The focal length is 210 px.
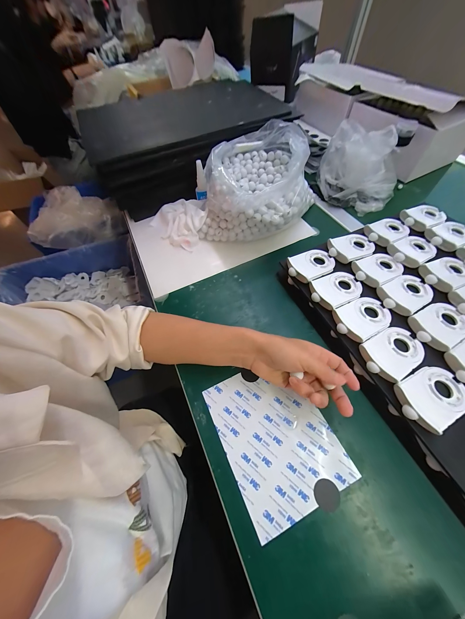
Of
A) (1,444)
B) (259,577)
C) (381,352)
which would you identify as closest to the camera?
(1,444)

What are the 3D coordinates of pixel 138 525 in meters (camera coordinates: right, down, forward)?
(-0.095, 0.218, 0.209)

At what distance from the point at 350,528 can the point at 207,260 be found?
0.444 metres

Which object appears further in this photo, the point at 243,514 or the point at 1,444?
the point at 243,514

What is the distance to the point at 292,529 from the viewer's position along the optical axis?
0.227 m

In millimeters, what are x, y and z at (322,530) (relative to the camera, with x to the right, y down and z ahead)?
(98, 241, 225)

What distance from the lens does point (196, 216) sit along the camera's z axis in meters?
0.456

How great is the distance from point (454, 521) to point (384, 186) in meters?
0.611

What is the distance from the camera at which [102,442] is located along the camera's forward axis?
0.219m

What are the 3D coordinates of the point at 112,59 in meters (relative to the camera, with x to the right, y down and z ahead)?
(-0.632, -1.312, 1.085)

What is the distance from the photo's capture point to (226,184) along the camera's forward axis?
1.261ft

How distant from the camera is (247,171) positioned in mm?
457

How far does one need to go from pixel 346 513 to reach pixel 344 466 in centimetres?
4.4

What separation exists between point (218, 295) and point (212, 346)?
13.9cm

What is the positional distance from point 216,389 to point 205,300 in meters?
0.161

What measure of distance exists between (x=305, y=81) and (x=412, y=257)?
0.743m

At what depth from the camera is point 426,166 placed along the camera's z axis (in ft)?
1.782

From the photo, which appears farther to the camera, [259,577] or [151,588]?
[259,577]

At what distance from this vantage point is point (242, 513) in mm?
236

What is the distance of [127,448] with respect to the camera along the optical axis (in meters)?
0.243

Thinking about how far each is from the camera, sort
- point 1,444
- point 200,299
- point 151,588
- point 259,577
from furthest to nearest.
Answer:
point 200,299 > point 259,577 > point 151,588 > point 1,444

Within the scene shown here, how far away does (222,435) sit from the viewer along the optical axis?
276mm

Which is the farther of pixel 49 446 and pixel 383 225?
pixel 383 225
